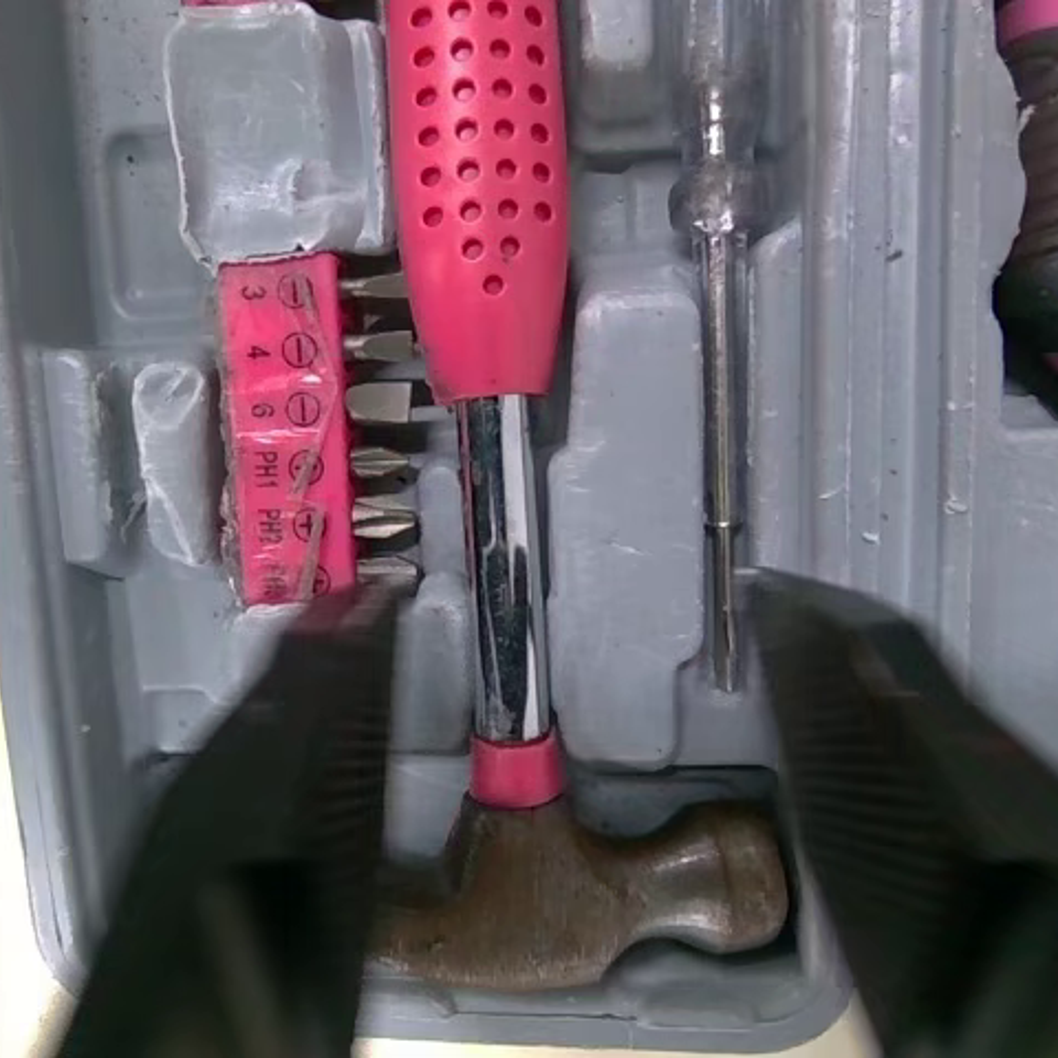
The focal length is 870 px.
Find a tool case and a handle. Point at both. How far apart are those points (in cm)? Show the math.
Tool case: pixel (915, 483), depth ≈ 10.5 cm
Handle: pixel (474, 65), depth ≈ 10.4 cm
Offset in the image plane ≈ 7.4 cm
Depth offset = 10.5 - 10.4 = 0.1 cm
Distance = sqrt(offset in the image plane^2 + depth offset^2) = sqrt(7.4^2 + 0.1^2) = 7.4 cm
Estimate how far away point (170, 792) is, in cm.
7.4
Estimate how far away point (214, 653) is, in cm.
12.6
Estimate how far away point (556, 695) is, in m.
0.12
